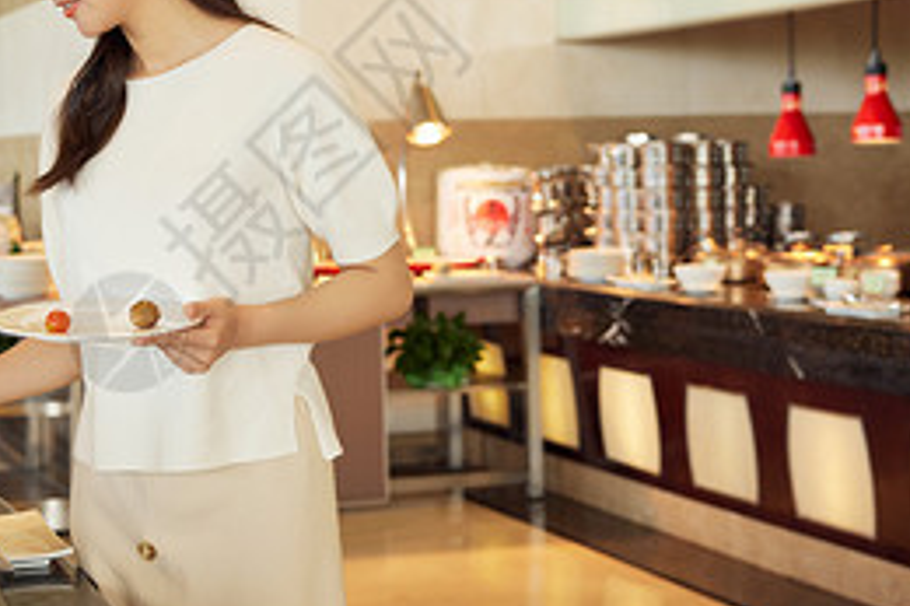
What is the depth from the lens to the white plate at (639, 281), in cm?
578.5
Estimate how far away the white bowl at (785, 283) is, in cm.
509.4
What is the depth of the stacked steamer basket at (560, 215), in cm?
650.0
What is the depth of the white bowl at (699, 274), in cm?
549.6
